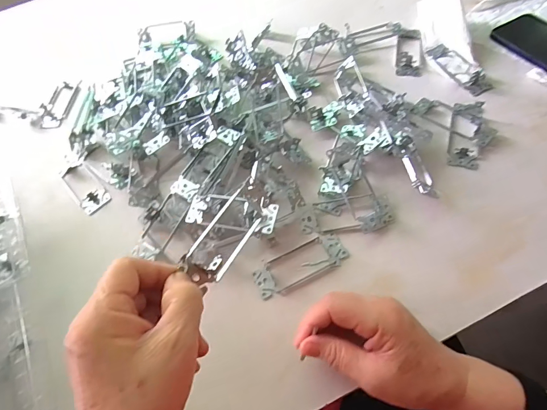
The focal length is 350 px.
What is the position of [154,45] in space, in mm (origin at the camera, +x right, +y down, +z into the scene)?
(-200, -270, 584)

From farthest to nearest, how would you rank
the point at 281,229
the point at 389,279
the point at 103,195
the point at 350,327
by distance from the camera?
the point at 103,195
the point at 281,229
the point at 389,279
the point at 350,327

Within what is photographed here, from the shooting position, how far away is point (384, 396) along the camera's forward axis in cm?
27.7

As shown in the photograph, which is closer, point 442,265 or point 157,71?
point 442,265

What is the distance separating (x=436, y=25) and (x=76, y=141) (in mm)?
558

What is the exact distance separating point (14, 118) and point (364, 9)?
0.601 m

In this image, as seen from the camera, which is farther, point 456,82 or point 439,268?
point 456,82

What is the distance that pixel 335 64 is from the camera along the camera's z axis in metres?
0.522

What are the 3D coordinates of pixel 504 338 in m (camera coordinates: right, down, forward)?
(0.709, 0.409, 1.060)

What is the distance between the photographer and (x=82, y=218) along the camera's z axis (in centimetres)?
43.9

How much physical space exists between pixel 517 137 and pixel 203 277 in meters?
0.421

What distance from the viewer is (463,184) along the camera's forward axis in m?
0.412

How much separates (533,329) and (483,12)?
902 millimetres

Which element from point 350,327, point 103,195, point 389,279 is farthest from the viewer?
point 103,195

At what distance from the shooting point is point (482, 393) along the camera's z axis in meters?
0.267

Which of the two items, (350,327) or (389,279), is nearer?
(350,327)

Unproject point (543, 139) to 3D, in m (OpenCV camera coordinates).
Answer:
(0.338, -0.082, 0.434)

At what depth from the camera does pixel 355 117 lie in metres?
0.460

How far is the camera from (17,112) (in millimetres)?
544

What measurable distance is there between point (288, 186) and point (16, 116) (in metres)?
0.459

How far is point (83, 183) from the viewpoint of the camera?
0.474m

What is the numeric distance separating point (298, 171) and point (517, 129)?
28.2 cm

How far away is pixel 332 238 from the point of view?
1.296ft
